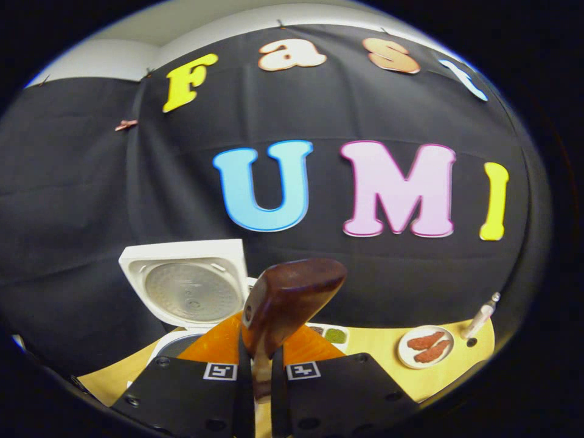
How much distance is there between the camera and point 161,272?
0.28 metres

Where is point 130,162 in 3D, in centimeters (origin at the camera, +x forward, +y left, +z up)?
(63.0, 72.3, 30.9)

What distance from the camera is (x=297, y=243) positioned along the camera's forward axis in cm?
61.1

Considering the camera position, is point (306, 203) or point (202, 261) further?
point (306, 203)

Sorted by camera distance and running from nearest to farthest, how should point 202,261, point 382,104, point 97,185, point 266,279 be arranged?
1. point 266,279
2. point 202,261
3. point 382,104
4. point 97,185

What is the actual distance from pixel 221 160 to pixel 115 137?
0.61 meters

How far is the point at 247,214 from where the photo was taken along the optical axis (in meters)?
0.62

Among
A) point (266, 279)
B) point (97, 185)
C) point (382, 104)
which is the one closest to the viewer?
point (266, 279)

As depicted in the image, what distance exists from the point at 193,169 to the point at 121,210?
0.48 metres

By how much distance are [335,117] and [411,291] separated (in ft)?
2.24

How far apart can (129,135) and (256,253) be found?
0.89 m

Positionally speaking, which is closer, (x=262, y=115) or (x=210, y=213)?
(x=262, y=115)

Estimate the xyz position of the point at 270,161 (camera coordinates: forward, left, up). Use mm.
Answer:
(574, 62, 201)

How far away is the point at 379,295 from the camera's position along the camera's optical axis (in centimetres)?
57.4

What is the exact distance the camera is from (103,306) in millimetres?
573

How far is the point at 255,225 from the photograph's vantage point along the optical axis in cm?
62.7

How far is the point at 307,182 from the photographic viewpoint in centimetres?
56.9

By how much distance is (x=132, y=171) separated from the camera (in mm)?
638

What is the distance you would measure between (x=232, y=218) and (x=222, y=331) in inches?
22.65

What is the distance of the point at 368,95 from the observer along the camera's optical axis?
0.46m

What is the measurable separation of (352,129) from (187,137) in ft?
1.84

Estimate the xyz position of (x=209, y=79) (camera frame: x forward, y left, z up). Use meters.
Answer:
(0.494, 0.268, 0.591)
